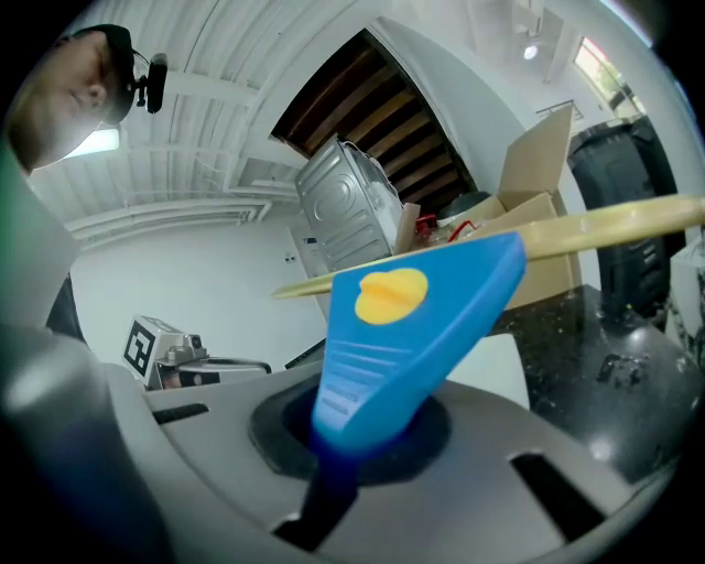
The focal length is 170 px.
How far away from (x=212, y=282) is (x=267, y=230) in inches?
45.66

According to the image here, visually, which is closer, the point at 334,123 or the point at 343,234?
the point at 343,234

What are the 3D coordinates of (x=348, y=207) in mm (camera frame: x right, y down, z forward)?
(-28, -406, 914)

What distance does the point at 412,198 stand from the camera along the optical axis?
6.734 feet

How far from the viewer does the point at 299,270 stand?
2.65 metres

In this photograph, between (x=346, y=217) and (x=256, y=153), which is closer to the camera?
(x=346, y=217)

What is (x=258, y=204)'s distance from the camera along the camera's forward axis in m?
1.95

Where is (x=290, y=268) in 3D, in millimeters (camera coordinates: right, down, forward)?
(-1006, -158, 2546)

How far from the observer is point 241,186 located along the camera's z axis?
1680mm

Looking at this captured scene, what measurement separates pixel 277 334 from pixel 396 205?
2.08m

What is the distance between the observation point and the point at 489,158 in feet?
2.61

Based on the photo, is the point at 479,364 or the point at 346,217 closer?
the point at 479,364

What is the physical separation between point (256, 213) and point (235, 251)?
2.086ft

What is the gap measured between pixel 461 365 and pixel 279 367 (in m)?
2.24

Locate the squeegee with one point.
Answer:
(408, 321)

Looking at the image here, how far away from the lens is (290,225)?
277.7 centimetres

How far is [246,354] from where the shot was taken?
169.7cm

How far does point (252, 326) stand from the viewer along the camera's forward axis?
1.87 metres
